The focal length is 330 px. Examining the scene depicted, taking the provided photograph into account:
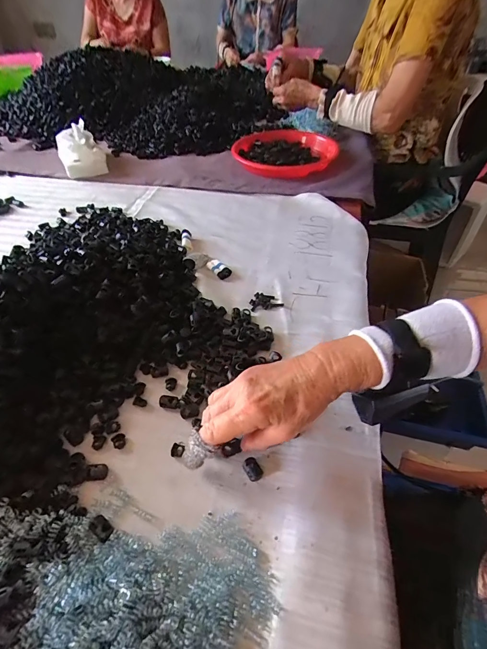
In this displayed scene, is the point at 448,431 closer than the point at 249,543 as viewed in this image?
No

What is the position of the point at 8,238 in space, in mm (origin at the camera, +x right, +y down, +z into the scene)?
(-419, -152, 585)

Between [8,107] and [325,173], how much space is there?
3.210 feet

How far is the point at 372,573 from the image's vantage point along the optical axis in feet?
0.837

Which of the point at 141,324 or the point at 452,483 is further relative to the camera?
the point at 452,483

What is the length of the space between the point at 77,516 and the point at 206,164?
70.4cm

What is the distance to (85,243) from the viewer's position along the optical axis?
1.432ft

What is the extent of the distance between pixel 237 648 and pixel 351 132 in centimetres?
80.1

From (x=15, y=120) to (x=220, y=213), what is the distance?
76.1 cm

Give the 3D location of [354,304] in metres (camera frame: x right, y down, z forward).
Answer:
(0.151, -0.027, 0.448)

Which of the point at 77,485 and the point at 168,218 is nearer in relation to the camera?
the point at 77,485

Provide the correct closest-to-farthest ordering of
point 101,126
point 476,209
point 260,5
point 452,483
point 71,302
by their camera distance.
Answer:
point 71,302 → point 452,483 → point 476,209 → point 101,126 → point 260,5

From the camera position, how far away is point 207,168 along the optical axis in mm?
729

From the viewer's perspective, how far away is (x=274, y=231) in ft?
1.886

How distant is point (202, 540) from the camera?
0.272 meters

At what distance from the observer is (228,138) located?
0.799 metres

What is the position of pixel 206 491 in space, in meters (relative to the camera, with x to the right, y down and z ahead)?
(-0.034, 0.153, 0.301)

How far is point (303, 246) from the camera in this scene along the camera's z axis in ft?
1.773

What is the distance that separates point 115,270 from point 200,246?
0.562 ft

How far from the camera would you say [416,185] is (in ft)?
2.244

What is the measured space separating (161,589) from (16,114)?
1.209m

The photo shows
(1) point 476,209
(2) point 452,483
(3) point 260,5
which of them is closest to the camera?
(2) point 452,483

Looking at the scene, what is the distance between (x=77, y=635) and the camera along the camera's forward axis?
211mm
